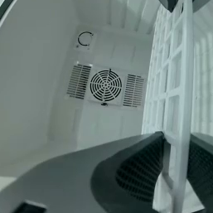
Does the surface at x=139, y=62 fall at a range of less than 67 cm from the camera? Yes.
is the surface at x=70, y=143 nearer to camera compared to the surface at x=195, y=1 No.
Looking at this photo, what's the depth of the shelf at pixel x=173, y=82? 9.8 cm.
